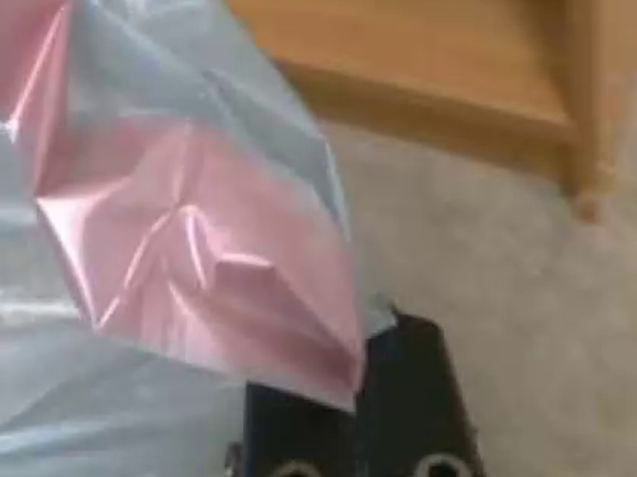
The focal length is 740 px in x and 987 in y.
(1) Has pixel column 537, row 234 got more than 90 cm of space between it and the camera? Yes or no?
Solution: no
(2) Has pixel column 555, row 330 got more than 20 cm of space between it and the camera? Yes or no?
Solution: yes
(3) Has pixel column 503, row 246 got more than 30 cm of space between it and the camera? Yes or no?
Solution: yes
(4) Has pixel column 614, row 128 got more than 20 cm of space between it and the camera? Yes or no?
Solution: yes
